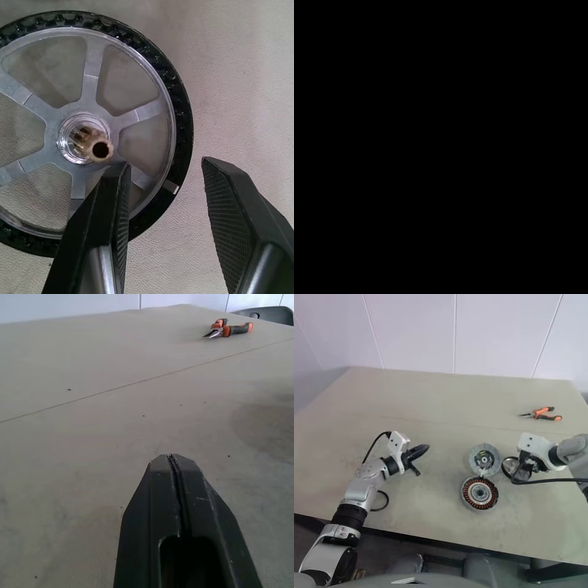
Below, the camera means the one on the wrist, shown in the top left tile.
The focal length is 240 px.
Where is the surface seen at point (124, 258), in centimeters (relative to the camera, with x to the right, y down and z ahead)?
(-0.7, 3.3, 7.1)

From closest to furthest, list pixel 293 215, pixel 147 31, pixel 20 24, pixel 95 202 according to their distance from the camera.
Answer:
pixel 95 202, pixel 20 24, pixel 147 31, pixel 293 215

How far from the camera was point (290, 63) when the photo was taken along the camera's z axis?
14.1 centimetres

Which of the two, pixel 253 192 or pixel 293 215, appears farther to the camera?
pixel 293 215

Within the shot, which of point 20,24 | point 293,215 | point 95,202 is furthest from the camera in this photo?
point 293,215

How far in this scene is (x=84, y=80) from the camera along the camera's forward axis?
0.11 m

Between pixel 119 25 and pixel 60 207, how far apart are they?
0.08 m

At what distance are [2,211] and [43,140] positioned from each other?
0.106 feet

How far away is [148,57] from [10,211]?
0.09 meters

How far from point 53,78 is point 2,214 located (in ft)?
0.20

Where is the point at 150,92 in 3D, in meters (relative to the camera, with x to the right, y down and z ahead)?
(0.002, -0.027, 0.118)

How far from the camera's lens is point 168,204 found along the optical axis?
103 mm

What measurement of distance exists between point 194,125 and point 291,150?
6.5 centimetres

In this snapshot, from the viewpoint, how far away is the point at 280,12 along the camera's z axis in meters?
0.14

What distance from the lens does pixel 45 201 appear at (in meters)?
0.11

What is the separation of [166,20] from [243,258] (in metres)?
0.11

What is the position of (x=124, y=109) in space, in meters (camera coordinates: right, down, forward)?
(-0.010, -0.017, 0.113)

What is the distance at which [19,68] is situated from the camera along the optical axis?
0.10 metres

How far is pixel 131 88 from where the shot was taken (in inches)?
4.50

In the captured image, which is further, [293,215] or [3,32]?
[293,215]

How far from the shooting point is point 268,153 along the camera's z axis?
0.14 m

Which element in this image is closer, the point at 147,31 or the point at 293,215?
the point at 147,31

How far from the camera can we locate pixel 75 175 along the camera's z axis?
0.10m
